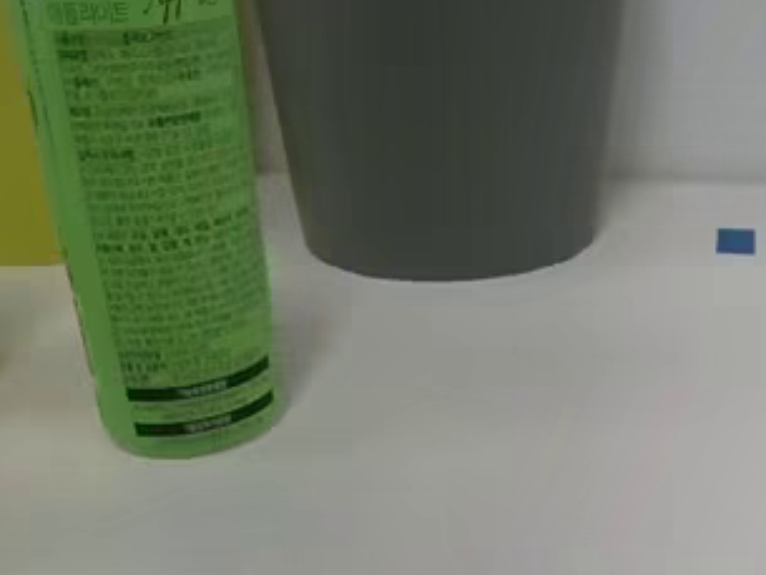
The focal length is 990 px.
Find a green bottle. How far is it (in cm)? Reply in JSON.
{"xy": [139, 109], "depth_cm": 27.5}
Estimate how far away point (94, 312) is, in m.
0.308
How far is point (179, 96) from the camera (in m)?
0.278
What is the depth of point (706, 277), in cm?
46.1
